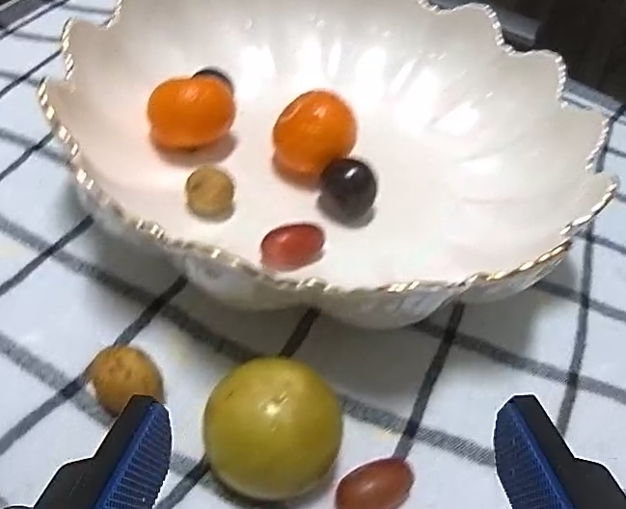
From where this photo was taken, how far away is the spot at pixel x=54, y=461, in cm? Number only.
19.2

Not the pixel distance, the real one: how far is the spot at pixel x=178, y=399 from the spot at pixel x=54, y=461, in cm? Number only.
5.4

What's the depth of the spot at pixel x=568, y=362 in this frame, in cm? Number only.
25.5

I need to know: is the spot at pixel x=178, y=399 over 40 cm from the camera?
nope

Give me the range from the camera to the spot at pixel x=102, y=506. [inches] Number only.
3.3

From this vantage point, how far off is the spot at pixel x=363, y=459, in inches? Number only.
8.4

